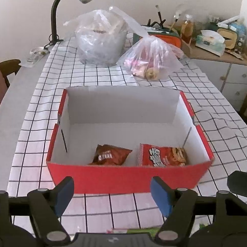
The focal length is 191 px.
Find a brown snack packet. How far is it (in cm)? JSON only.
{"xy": [110, 154], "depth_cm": 35.7}
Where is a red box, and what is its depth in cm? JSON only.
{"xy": [129, 178], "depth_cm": 30.3}
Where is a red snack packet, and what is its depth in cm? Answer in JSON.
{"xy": [162, 156], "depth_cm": 38.7}
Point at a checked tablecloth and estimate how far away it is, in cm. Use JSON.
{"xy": [102, 77], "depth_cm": 66.1}
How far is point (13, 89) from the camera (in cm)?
60.7
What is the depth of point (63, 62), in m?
0.743
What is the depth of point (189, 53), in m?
0.803
